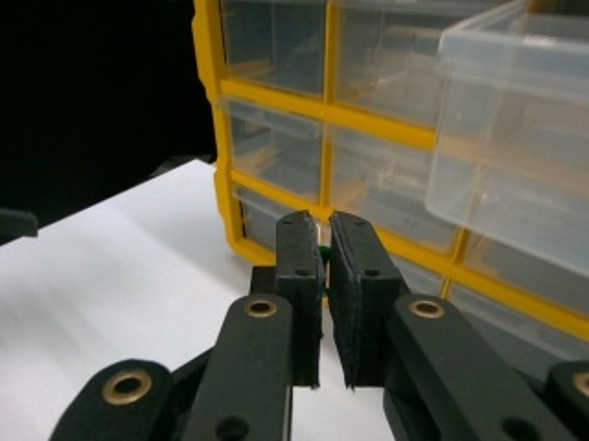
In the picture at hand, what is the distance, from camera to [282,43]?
0.317 meters

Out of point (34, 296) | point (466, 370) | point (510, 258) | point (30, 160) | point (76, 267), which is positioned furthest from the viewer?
point (30, 160)

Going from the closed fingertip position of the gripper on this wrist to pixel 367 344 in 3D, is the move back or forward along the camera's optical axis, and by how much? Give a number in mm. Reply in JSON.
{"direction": "back", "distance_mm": 33}

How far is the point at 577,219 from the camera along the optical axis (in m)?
0.150

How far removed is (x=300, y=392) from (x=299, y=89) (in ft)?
0.839

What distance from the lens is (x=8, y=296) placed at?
44.2cm

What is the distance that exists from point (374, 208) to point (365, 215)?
13 mm

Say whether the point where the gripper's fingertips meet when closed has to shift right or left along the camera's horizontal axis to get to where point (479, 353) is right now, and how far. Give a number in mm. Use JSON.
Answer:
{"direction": "right", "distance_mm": 21}

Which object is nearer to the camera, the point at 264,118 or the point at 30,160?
the point at 264,118

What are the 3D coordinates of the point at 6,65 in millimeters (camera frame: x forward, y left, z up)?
(1102, 813, 439)

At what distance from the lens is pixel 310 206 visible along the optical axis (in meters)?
0.370

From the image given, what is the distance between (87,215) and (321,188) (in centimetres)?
39.7

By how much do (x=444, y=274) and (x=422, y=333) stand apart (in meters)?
0.254

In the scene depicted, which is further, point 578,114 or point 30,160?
point 30,160

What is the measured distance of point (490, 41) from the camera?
0.131 m

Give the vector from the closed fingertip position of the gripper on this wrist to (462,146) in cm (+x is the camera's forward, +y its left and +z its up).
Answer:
(5.2, -6.2, 3.7)

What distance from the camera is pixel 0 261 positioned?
0.494 meters

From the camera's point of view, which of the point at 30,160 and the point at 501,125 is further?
the point at 30,160

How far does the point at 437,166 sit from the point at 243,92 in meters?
0.235

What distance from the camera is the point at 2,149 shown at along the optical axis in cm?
117.4

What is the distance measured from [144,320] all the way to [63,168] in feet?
3.807

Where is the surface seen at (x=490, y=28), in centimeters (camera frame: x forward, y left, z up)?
(17.0, -8.3, 8.1)

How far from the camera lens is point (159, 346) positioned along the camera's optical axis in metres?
0.385

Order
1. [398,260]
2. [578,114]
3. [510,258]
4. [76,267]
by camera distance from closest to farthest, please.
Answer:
[578,114] < [510,258] < [398,260] < [76,267]

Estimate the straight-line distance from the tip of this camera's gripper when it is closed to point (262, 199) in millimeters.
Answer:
300

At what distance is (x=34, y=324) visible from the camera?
0.411 meters

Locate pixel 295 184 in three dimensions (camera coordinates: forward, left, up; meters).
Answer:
(0.376, -0.001, 0.034)
